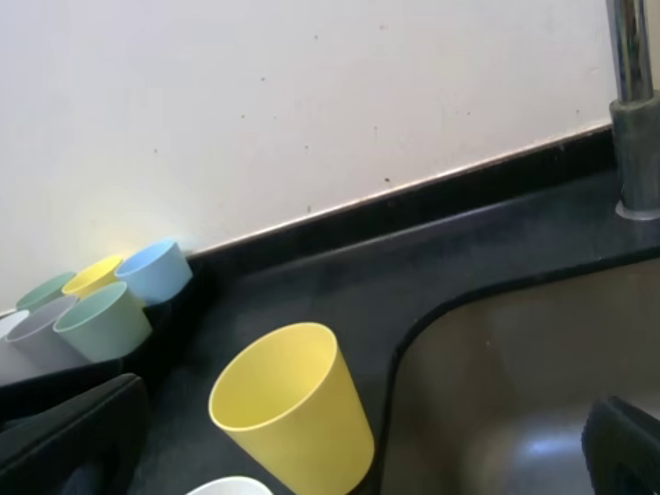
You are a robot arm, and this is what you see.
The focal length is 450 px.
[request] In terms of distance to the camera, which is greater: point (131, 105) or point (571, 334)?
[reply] Point (131, 105)
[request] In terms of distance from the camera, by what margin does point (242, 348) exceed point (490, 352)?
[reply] 2.9 in
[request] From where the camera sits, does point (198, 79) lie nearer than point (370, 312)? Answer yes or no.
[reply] No
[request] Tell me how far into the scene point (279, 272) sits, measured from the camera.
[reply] 21.4 in
